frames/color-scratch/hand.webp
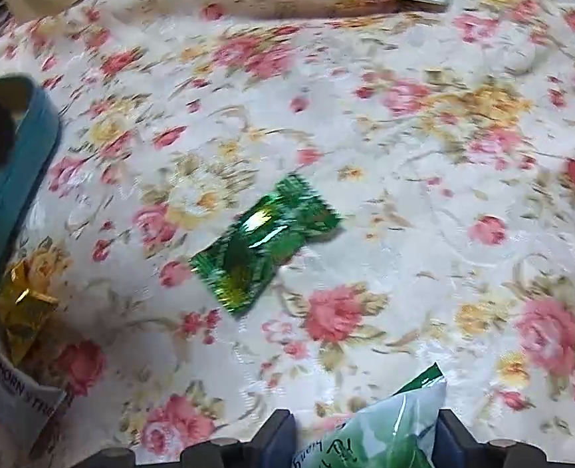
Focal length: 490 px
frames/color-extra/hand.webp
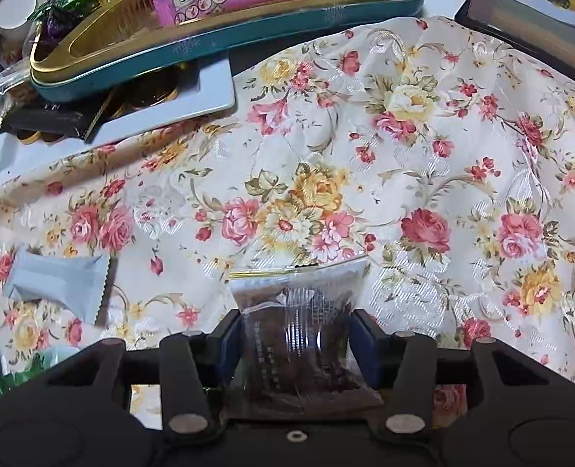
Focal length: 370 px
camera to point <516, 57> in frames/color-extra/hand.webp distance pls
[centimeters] Roughly 21.4 centimetres.
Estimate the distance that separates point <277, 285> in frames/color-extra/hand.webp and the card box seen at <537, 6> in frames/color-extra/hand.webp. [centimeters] Roughly 26.8 centimetres.
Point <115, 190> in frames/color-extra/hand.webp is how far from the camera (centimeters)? Roughly 21.0 centimetres.
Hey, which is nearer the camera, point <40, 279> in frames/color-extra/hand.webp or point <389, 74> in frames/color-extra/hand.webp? Point <40, 279> in frames/color-extra/hand.webp.
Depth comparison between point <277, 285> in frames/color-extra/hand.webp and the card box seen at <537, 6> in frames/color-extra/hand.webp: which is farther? The card box seen at <537, 6> in frames/color-extra/hand.webp.
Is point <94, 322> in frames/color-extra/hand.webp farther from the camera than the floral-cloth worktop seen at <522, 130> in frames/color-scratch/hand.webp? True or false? False.
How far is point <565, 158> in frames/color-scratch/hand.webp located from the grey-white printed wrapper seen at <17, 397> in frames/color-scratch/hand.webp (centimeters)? Roughly 25.6 centimetres.
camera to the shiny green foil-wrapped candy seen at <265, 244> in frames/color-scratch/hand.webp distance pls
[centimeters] Roughly 19.1 centimetres.
